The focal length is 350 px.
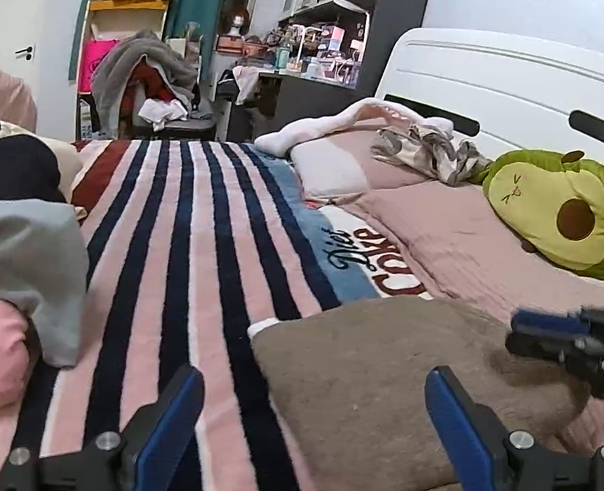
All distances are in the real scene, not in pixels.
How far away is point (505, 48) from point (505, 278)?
0.793 m

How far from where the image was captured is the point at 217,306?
40.8cm

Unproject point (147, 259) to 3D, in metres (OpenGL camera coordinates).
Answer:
(-0.225, -0.017, -0.468)

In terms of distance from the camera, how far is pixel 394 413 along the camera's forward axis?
0.656 feet

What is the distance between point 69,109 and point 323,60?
6.479 feet

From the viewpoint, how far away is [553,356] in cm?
15.4

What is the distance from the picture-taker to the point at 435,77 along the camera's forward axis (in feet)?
3.469

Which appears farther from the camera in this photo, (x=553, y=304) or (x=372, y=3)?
(x=372, y=3)

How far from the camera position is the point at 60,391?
0.239m

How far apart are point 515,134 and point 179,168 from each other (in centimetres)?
89.9

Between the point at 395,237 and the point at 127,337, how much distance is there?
493 millimetres

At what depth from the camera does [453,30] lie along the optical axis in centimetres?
97.8

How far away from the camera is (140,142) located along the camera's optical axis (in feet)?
3.367

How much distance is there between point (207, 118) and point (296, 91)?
2.499ft

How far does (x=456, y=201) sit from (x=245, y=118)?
1.885m

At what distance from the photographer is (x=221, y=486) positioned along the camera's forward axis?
20.6 centimetres

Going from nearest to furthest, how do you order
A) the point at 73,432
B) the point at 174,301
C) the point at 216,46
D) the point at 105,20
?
the point at 73,432 < the point at 174,301 < the point at 105,20 < the point at 216,46

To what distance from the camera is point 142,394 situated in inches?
10.50

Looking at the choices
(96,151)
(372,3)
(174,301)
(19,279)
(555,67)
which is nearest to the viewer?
(19,279)

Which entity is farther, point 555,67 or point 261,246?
point 555,67

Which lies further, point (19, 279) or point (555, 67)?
point (555, 67)

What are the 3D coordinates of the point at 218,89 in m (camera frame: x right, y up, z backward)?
(-0.590, 1.112, -2.214)

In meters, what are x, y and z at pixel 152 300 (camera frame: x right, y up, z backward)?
(-0.185, -0.064, -0.393)
